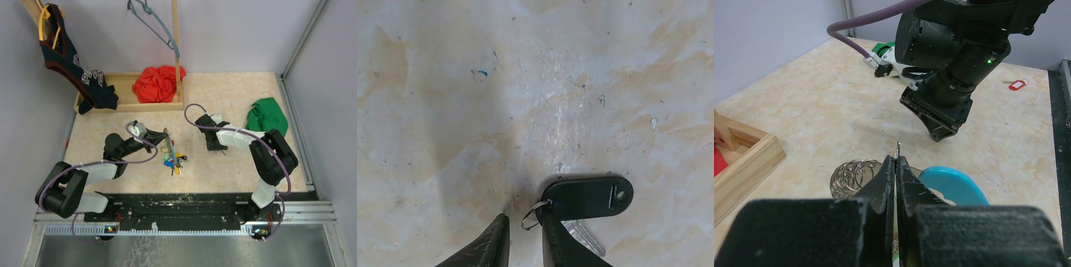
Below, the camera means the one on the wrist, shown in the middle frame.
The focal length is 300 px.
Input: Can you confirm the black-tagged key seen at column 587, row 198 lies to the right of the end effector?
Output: yep
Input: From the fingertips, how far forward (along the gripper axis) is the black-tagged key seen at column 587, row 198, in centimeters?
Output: 0.8 cm
